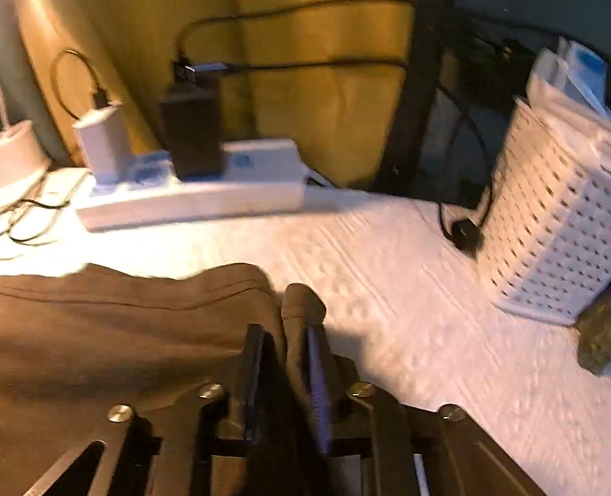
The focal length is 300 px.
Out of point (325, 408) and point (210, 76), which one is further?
point (210, 76)

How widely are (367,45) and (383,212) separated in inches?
4.91

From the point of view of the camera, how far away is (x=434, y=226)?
215 millimetres

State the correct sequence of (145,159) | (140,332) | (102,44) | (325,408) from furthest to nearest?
1. (145,159)
2. (102,44)
3. (140,332)
4. (325,408)

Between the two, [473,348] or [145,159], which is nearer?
[473,348]

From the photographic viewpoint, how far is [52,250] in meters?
0.175

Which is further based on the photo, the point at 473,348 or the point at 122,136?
the point at 122,136

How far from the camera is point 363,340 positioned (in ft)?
0.487

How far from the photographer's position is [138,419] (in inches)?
2.30

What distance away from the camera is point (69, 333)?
0.379 feet

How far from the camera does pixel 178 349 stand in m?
0.119

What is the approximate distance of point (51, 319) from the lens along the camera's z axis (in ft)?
0.392

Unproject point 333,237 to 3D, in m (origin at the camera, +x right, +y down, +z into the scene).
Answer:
(0.019, -0.007, 0.201)

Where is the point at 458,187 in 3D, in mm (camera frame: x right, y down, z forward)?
(125, -50, 216)

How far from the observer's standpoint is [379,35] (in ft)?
0.440

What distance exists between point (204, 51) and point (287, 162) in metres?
0.110

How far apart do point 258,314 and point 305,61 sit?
15.9cm

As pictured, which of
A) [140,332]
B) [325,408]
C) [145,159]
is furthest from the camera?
[145,159]

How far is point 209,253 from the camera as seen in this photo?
7.29 inches

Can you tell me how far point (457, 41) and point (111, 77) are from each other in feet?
0.804

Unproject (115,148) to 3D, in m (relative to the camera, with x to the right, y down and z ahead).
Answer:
(-0.145, -0.079, 0.185)

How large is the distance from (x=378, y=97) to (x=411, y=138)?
0.147 ft

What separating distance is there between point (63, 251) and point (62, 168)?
16.5 centimetres
